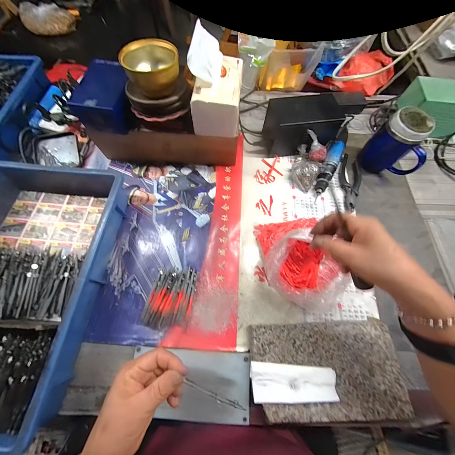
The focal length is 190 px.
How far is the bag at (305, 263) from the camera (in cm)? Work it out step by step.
Edges: (276, 223), (326, 310)
Physical size across the view ≈ 19.0 cm
Size in the image = √((326 - 276)² + (310 - 223)²) = 100 px
Depth = focal length × physical size / size in the image = 190 × 19.0 / 100 = 36.1 cm
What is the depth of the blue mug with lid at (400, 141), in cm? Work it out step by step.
Edges: (357, 155), (426, 155)
Physical size across the view ≈ 16.3 cm
Size in the image = 426 - 357 = 69 px
Depth = focal length × physical size / size in the image = 190 × 16.3 / 69 = 44.9 cm
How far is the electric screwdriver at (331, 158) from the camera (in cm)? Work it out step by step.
Edges: (347, 115), (315, 202)
Physical size across the view ≈ 24.1 cm
Size in the image = √((347 - 315)² + (202 - 115)²) = 93 px
Depth = focal length × physical size / size in the image = 190 × 24.1 / 93 = 49.2 cm
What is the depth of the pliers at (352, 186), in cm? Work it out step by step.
Edges: (347, 154), (347, 210)
Physical size across the view ≈ 14.3 cm
Size in the image = 210 - 154 = 56 px
Depth = focal length × physical size / size in the image = 190 × 14.3 / 56 = 48.5 cm
